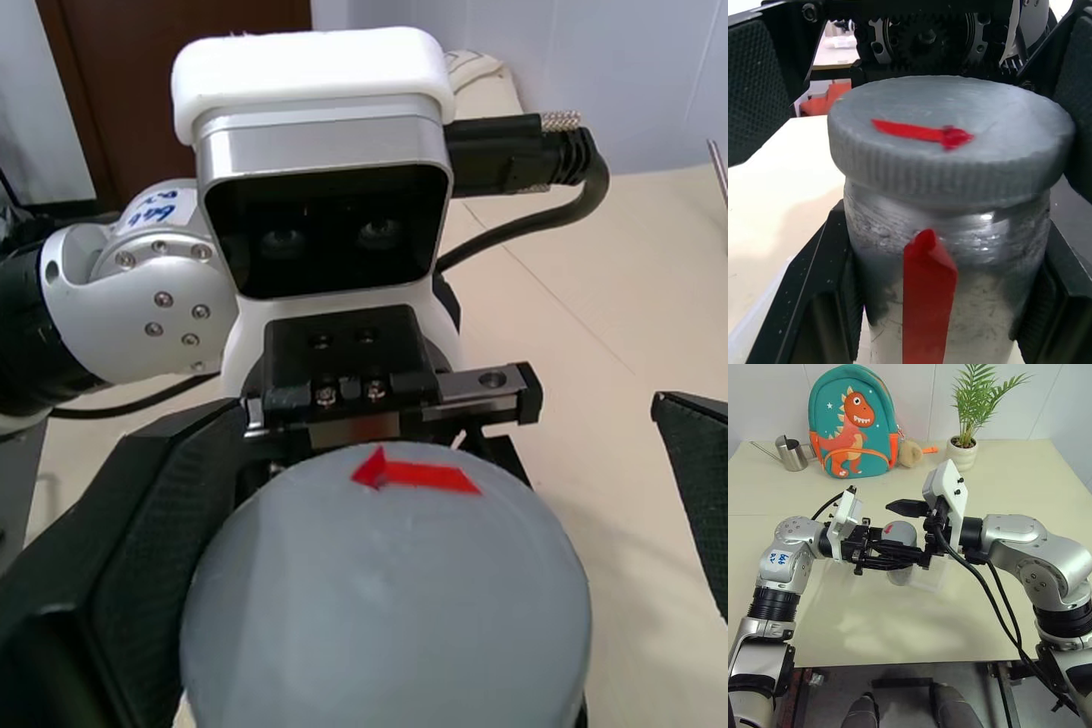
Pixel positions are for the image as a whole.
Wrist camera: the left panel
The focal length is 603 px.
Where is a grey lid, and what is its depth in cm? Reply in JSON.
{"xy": [389, 593], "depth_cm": 6.8}
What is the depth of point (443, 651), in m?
0.07
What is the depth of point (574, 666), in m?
0.07
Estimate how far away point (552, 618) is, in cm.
7.1
